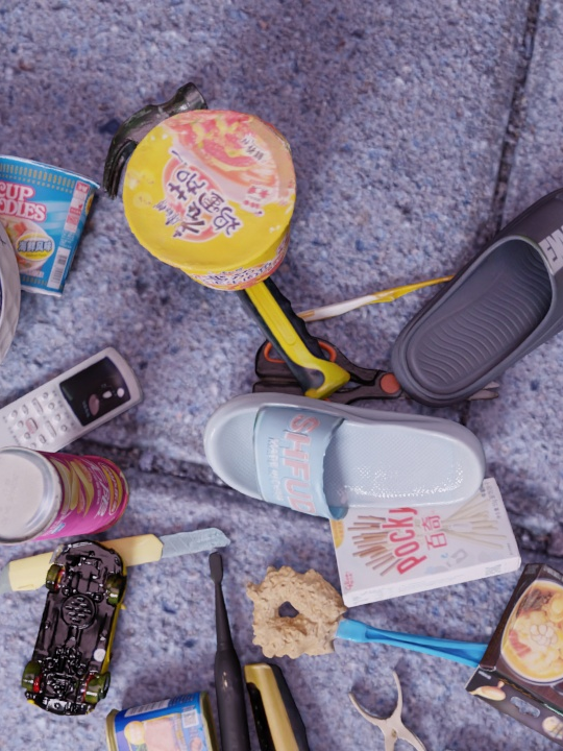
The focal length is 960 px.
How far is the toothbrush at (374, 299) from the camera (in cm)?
89.5
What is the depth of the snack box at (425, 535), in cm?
84.6
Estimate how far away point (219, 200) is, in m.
0.751
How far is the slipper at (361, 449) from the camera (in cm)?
82.2
